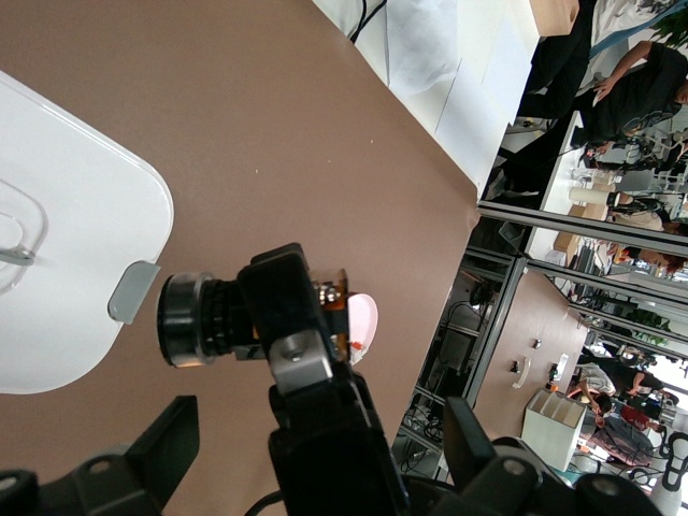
1. How far does the camera sit from the spot at [315, 348] (mm)?
Approximately 193 mm.
2. Looking at this photo, what's the depth of the spot at [326, 320] (mm)?
Approximately 217 mm.
3. Give me the direct distance from the spot at [362, 323] to the spot at [315, 348]. Measure in mm.
Approximately 788 mm.
4. From the camera, how far is the spot at [428, 333] (mm)?
Approximately 1268 mm.
